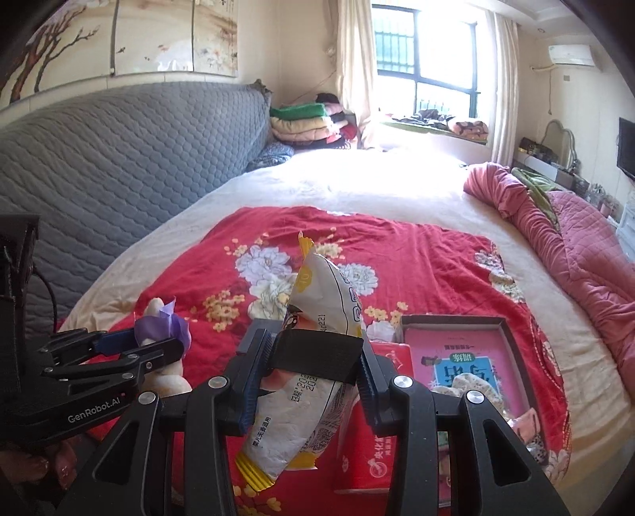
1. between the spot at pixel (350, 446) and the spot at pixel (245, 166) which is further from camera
The spot at pixel (245, 166)
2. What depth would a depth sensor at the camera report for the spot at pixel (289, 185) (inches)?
40.0 inches
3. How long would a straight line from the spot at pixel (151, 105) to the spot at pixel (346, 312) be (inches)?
41.8 inches
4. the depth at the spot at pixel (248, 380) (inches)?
3.2 inches
